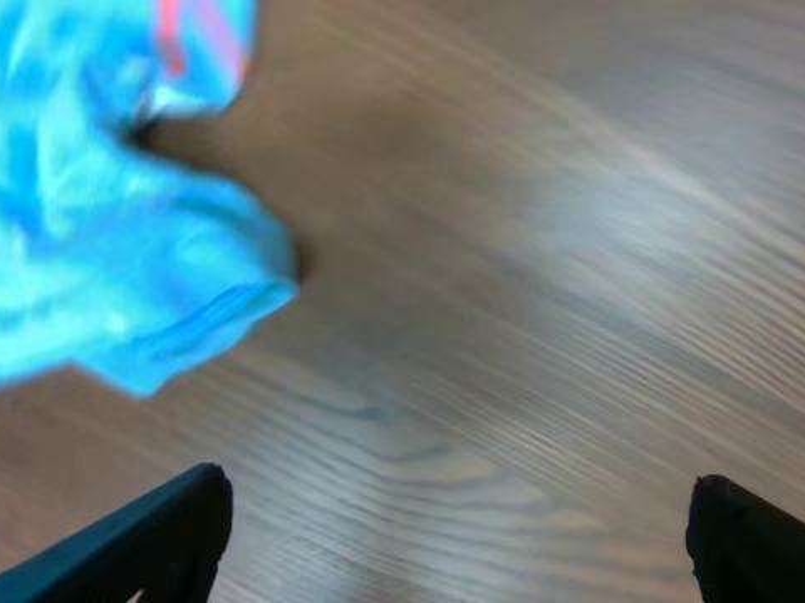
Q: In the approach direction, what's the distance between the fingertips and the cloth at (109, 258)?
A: 139 millimeters
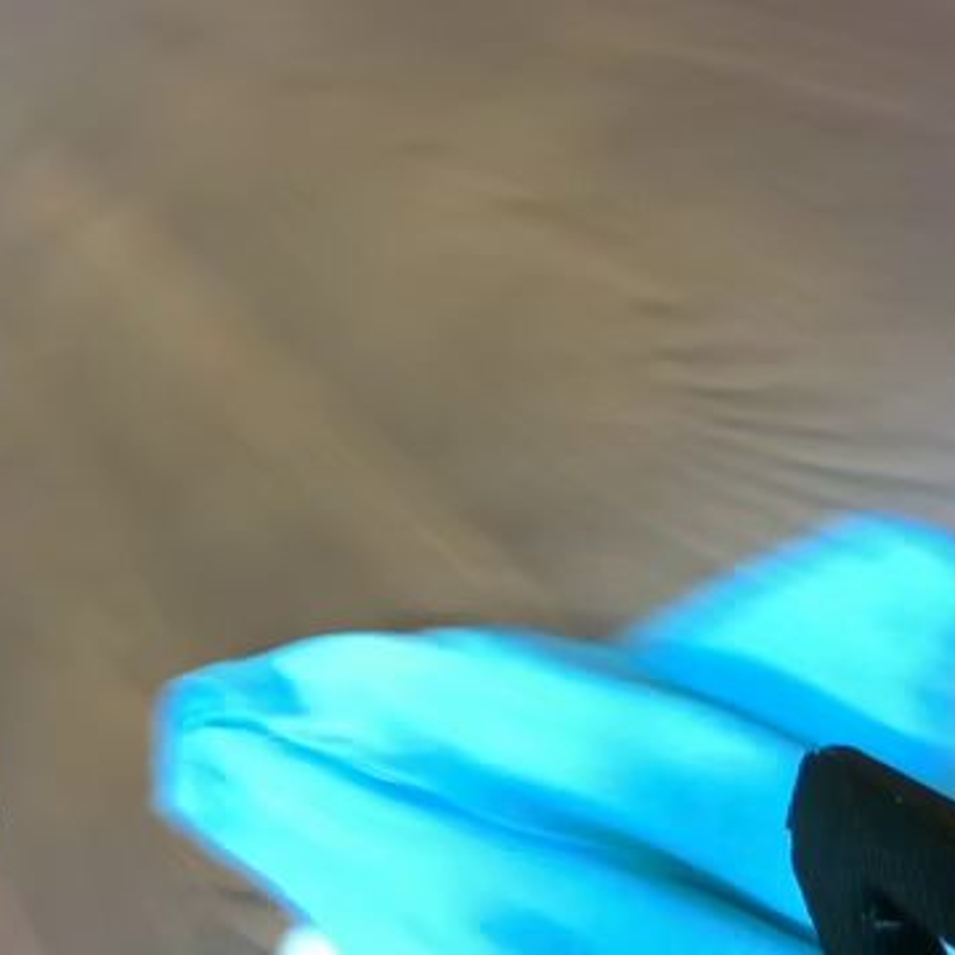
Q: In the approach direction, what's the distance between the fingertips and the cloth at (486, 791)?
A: 159 millimeters
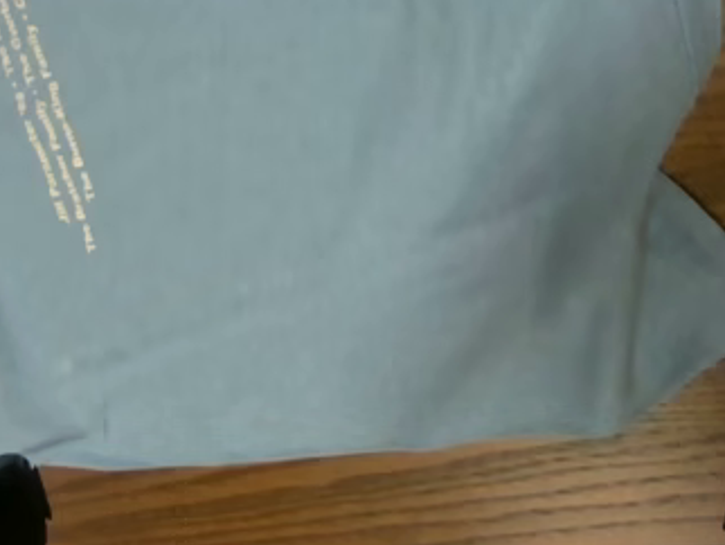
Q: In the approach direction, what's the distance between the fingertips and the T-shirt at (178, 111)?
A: 200 millimeters
